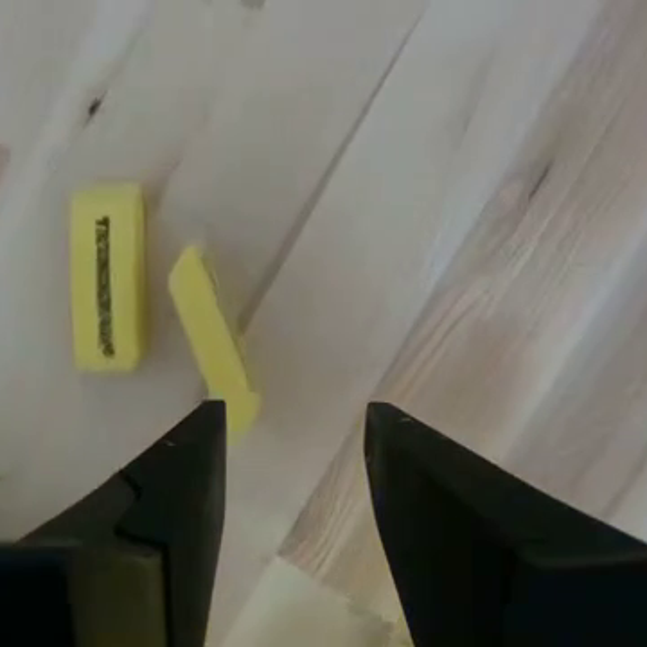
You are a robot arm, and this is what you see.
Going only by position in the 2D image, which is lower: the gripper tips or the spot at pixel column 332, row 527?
The spot at pixel column 332, row 527 is lower in the 2D image.
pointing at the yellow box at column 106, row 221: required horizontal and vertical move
5.2 cm to the left and 2.3 cm up in the gripper frame.
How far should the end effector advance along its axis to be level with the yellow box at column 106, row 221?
8.1 cm in the pointing direction.
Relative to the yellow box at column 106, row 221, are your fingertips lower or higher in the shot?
The fingertips are lower in the shot.
